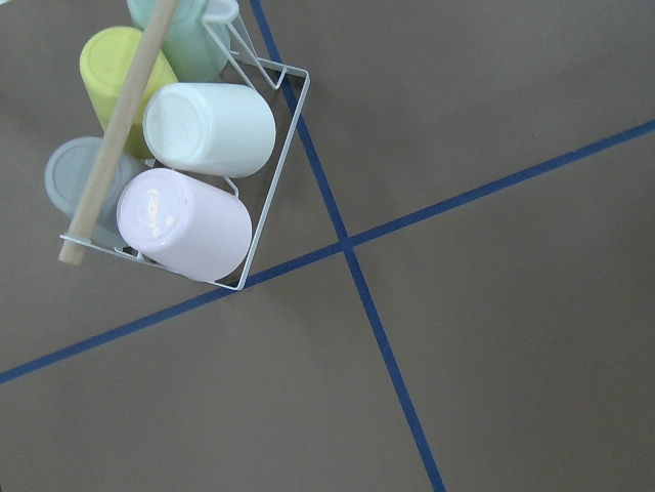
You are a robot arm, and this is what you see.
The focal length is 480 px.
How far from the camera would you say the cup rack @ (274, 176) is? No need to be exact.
19 in

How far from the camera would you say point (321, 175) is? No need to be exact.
19 in

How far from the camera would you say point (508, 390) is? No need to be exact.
17 in

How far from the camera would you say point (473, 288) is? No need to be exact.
18 in

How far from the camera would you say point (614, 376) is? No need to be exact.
17 in

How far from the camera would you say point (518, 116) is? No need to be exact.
18 in

